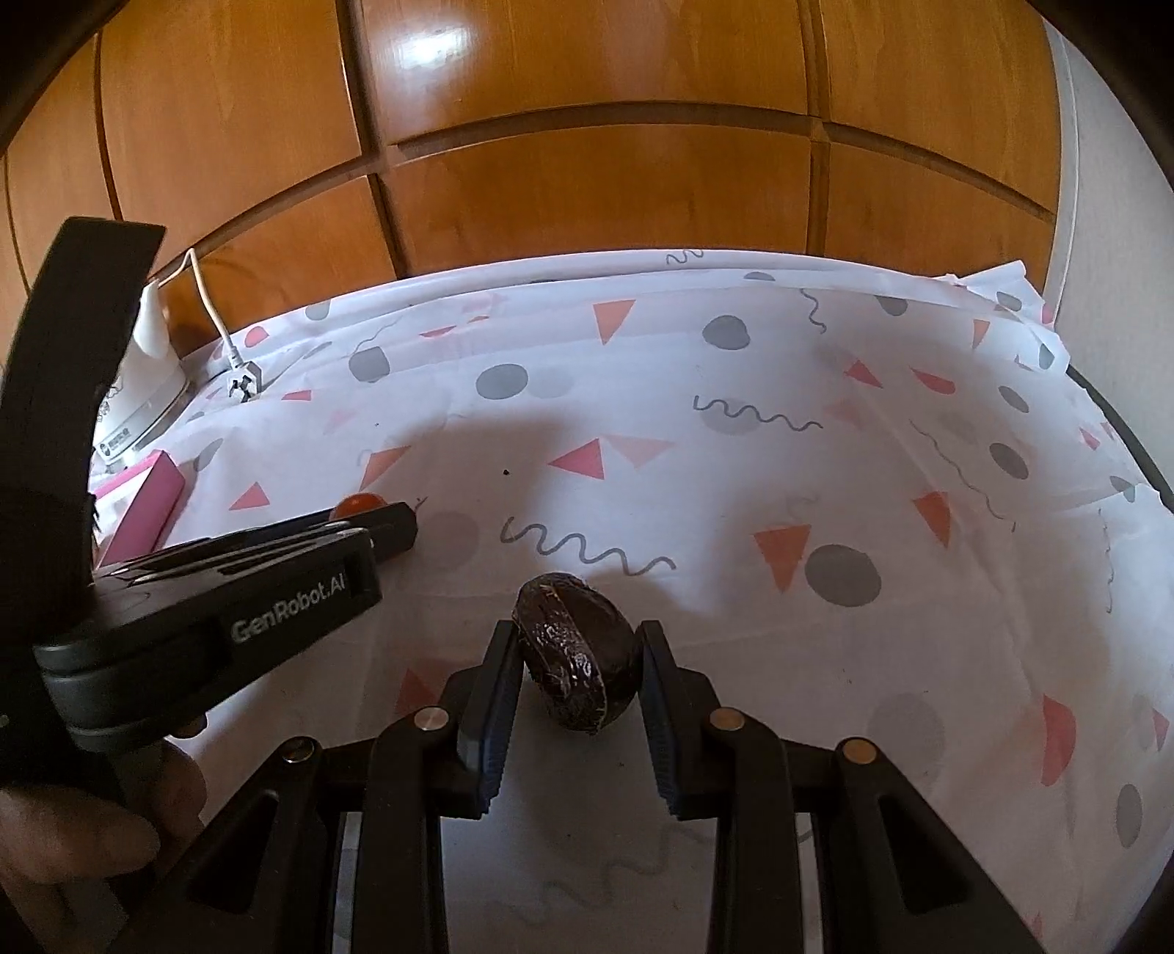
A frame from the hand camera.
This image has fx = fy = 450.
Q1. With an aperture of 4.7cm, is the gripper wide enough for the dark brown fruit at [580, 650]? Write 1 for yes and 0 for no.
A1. 1

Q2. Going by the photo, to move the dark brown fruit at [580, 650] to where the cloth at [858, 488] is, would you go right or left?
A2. right

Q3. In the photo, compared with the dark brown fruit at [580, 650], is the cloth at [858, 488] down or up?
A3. up

